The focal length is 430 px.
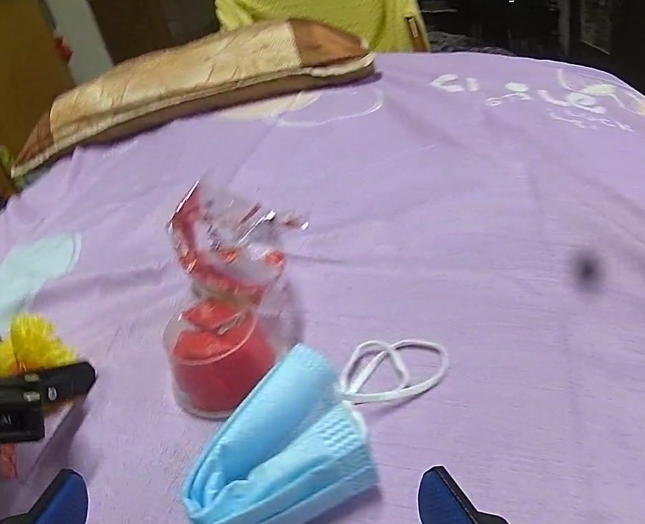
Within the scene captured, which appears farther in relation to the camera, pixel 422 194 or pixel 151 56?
pixel 151 56

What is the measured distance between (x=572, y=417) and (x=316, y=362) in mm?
111

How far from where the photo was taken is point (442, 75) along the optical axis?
22.63 inches

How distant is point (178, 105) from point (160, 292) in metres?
0.436

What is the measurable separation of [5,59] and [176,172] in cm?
220.6

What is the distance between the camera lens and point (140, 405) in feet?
0.603

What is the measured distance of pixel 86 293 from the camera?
0.268 meters

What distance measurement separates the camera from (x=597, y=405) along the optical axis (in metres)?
0.149

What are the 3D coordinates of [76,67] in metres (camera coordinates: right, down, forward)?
(-1.435, -1.323, 2.158)

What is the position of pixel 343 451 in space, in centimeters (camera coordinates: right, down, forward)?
(0.8, 5.8, 12.2)

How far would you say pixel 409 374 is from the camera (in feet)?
0.587

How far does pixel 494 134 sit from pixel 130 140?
50.0 centimetres

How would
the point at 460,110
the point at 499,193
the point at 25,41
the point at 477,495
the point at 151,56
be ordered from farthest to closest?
1. the point at 25,41
2. the point at 151,56
3. the point at 460,110
4. the point at 499,193
5. the point at 477,495

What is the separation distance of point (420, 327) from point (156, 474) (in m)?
0.139

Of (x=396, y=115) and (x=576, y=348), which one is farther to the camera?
(x=396, y=115)

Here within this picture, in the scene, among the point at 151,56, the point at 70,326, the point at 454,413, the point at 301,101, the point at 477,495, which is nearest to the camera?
the point at 477,495

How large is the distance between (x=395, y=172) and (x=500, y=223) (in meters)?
0.101

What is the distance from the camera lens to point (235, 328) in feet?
0.585

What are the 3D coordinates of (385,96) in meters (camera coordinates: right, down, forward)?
(0.084, -0.212, 0.511)

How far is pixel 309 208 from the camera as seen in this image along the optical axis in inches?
11.98

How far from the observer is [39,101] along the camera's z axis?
6.331 ft

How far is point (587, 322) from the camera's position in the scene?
186mm

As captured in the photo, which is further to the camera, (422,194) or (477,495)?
(422,194)
